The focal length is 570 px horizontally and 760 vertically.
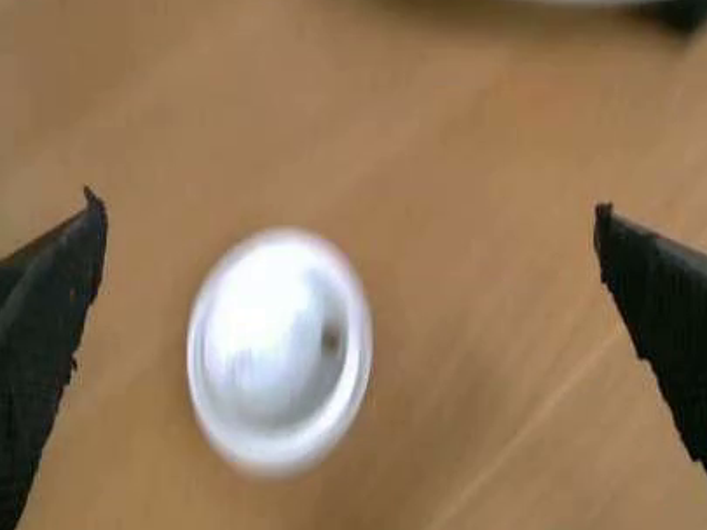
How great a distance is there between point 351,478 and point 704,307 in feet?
0.685

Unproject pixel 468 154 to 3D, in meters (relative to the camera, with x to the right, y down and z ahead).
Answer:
(0.069, -0.051, 0.350)

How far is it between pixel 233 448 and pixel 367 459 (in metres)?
0.066

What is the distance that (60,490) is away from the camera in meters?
0.279

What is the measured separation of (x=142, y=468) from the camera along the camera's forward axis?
0.283m

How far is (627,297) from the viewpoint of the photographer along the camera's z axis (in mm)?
116

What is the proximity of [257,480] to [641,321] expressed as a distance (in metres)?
0.211

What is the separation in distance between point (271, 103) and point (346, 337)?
140 mm

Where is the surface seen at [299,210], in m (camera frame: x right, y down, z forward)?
(-0.033, -0.025, 0.337)

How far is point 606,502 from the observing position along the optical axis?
0.917 ft

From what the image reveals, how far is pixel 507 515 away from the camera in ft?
0.908

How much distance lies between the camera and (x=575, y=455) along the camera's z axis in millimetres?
287

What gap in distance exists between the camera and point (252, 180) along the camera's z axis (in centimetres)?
34.5

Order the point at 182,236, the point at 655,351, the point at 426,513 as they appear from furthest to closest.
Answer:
the point at 182,236, the point at 426,513, the point at 655,351

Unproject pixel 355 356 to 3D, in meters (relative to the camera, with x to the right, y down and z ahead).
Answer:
(0.000, 0.034, 0.290)

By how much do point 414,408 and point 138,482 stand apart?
0.470 feet

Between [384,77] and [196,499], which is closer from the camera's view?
[196,499]

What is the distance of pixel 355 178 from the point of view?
1.132 feet

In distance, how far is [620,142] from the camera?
0.352 m

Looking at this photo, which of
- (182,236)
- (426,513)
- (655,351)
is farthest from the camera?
(182,236)

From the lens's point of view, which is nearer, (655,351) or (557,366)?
(655,351)
